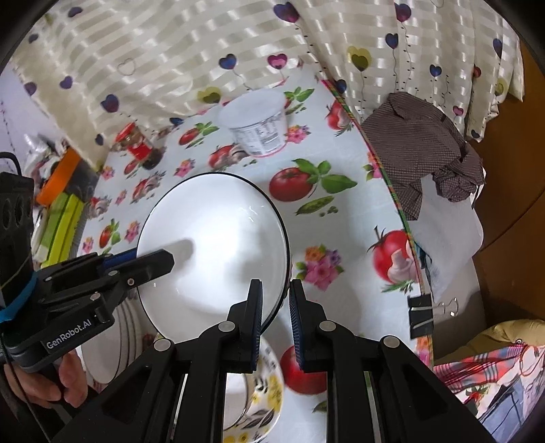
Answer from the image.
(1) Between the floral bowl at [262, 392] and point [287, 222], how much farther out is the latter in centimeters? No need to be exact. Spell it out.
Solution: ten centimetres
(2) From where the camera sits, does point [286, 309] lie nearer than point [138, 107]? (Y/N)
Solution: Y
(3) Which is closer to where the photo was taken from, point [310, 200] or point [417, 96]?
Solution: point [310, 200]
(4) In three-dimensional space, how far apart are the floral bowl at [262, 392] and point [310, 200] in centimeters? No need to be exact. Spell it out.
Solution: twenty-six centimetres
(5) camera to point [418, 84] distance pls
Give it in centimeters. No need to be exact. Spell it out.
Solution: forty-one centimetres
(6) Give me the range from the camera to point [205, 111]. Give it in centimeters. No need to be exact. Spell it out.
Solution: fifty-two centimetres
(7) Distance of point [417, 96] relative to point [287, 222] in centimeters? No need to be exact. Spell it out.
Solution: sixty-three centimetres
